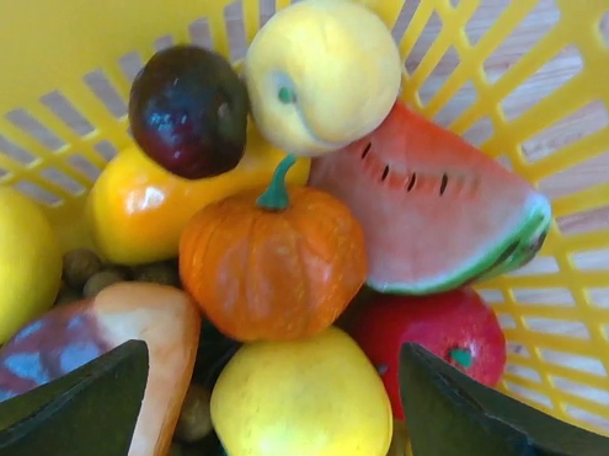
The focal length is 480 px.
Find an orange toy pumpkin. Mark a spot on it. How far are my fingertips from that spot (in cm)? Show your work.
Where the fingertips would meet: pixel (270, 354), depth ≈ 14.9 cm
Orange toy pumpkin: pixel (274, 258), depth ≈ 17.1 cm
Forward = object depth - fingertip depth = 17.1 - 14.9 = 2.2 cm
Right of the fingertips ≈ 0.0 cm
Down from the fingertips ≈ -3.1 cm
Total distance = sqrt(forward^2 + right^2 + down^2) = sqrt(2.2^2 + 0.0^2 + (-3.1)^2) = 3.8 cm
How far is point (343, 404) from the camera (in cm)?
18.7
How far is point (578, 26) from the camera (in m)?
0.127
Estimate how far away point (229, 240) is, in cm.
17.6
